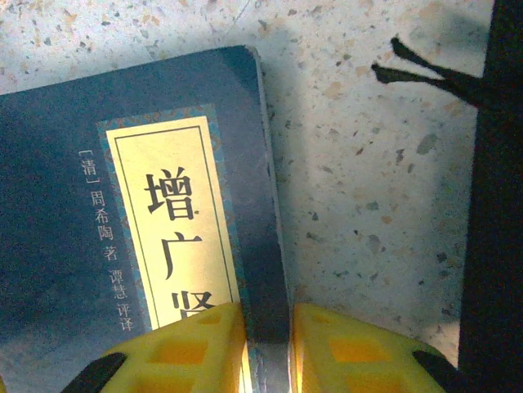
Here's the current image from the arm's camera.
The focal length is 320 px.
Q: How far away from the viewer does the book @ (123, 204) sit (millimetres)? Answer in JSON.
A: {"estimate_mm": 88}
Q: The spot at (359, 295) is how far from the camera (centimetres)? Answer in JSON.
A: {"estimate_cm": 9.0}
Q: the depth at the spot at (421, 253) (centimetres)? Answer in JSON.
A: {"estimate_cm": 8.3}
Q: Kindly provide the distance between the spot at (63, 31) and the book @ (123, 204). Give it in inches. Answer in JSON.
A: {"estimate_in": 2.3}
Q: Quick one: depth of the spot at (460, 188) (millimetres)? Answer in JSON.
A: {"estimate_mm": 78}
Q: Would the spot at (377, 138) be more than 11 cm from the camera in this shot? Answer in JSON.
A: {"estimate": false}
